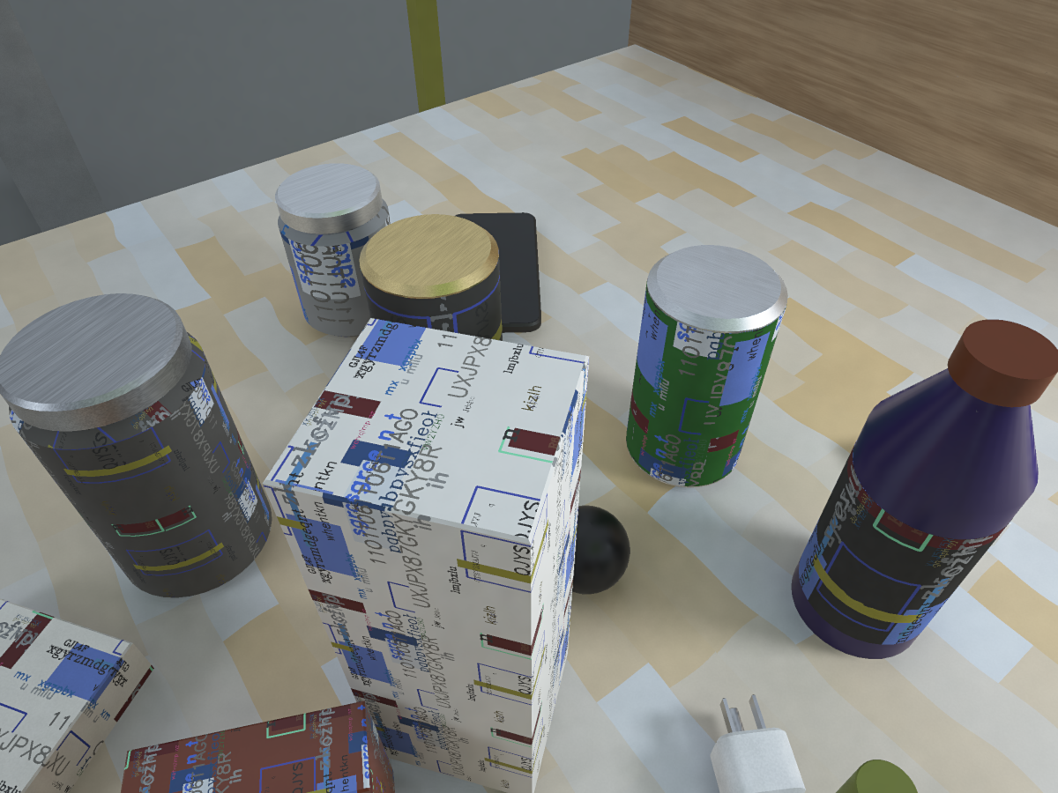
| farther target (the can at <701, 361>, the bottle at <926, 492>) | can |
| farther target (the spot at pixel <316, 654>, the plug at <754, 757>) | spot at pixel <316, 654> |
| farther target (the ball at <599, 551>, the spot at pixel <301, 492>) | ball at <599, 551> |
